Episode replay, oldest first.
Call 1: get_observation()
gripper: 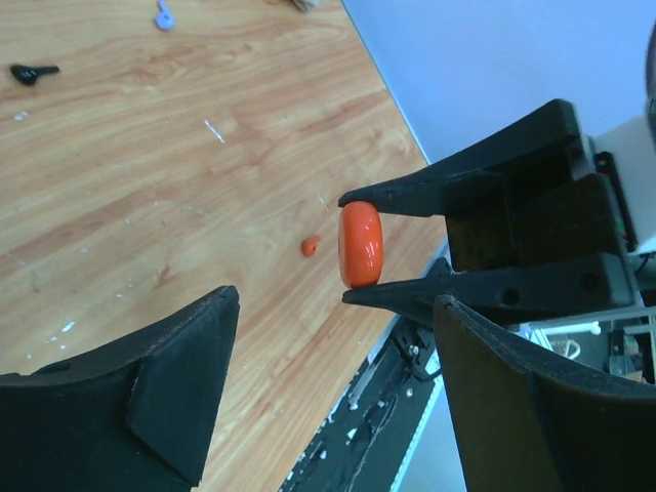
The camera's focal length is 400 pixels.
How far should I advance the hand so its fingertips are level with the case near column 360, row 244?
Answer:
48 mm
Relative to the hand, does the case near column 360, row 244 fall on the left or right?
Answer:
right
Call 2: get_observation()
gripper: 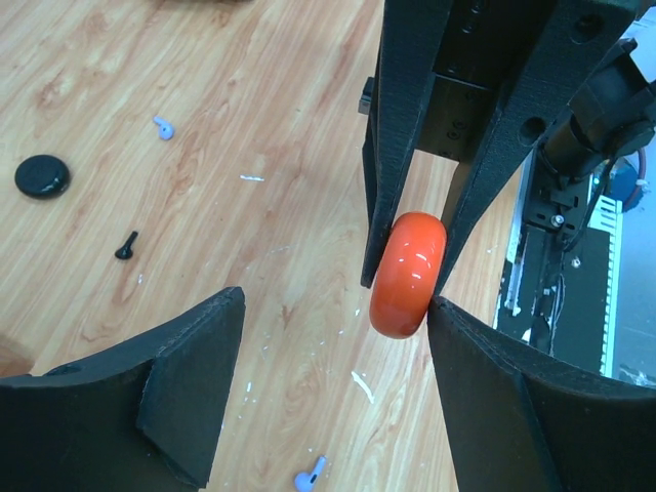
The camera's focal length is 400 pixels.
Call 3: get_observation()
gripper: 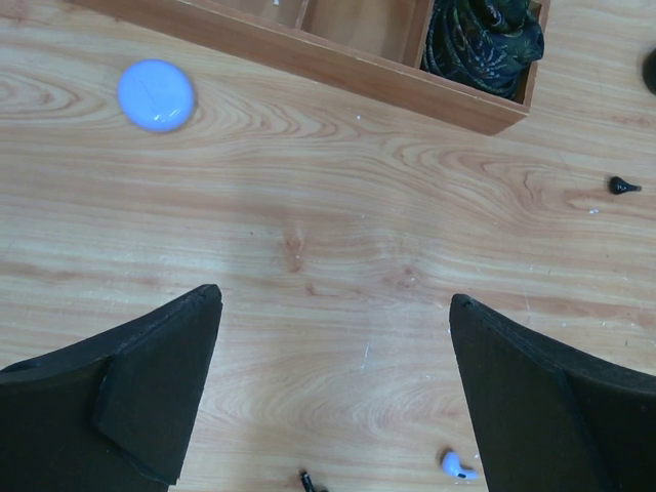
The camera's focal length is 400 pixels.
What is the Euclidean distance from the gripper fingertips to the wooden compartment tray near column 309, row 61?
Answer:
205 mm
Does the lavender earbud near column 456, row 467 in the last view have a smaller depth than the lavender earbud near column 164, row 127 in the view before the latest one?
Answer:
yes
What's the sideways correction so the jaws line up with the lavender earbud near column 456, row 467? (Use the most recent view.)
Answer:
94 mm to the right
